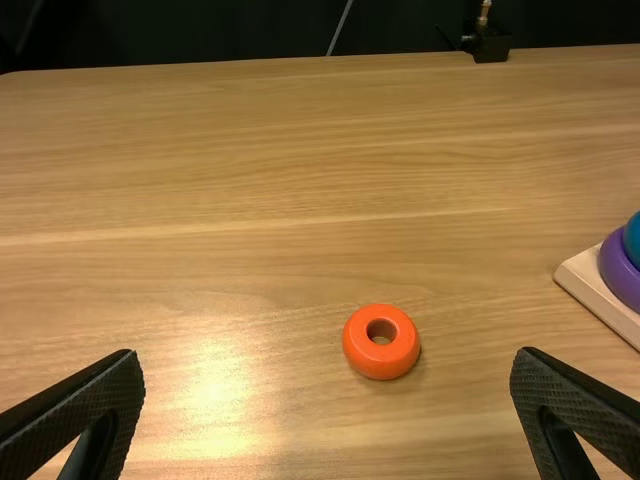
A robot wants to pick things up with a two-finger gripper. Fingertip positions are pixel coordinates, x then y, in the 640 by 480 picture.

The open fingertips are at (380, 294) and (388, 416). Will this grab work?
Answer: Yes

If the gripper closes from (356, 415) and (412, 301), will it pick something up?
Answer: Yes

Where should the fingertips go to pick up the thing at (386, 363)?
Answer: [[323, 338], [437, 360]]

